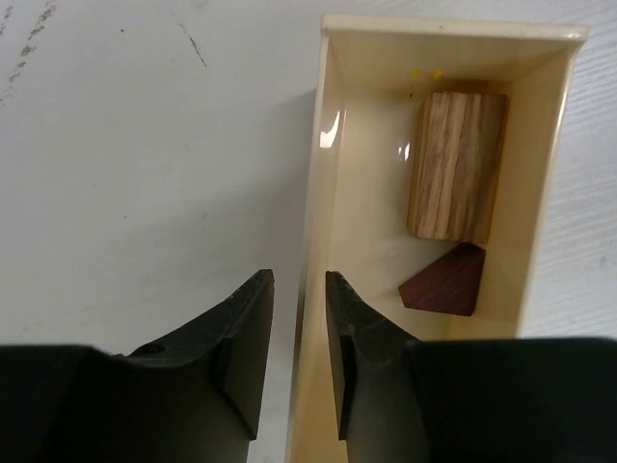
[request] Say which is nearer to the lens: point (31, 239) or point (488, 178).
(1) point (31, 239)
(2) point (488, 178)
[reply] 2
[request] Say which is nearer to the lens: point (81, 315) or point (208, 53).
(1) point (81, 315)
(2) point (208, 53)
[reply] 2
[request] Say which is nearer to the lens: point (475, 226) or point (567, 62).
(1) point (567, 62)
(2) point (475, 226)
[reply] 1
